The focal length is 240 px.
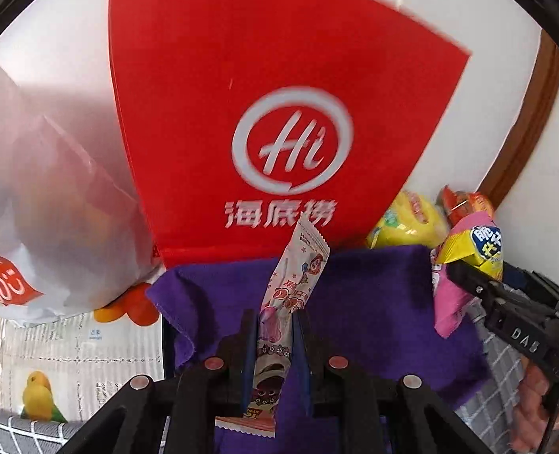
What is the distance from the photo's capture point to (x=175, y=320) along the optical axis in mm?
178

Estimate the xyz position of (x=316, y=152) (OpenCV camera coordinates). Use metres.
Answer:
(0.026, -0.053, 0.167)

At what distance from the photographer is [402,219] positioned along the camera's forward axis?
30.7 cm

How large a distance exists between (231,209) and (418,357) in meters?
0.25

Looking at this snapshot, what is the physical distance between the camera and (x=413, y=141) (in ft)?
0.55

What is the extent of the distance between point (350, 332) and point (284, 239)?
0.386ft

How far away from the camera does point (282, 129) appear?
149mm

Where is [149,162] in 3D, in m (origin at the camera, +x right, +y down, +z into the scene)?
(-0.085, -0.045, 0.141)

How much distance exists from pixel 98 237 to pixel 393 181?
0.26 metres

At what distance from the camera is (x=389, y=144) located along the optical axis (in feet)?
0.55

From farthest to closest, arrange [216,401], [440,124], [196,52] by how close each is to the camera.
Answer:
[440,124] → [196,52] → [216,401]

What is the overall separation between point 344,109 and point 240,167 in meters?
0.08

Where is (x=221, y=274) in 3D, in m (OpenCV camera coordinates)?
(-0.055, 0.045, 0.225)

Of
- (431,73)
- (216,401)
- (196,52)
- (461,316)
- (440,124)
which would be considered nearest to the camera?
(216,401)

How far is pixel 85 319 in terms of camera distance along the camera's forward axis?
0.19m

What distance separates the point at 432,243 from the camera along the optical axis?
31.3 cm

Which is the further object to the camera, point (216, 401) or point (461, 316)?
point (461, 316)

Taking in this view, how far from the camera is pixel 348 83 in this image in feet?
0.42

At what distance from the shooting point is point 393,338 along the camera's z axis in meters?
0.23

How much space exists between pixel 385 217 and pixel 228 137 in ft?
0.76

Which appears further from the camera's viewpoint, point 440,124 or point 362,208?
point 440,124

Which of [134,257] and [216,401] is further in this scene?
[134,257]

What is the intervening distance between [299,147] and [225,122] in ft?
0.17
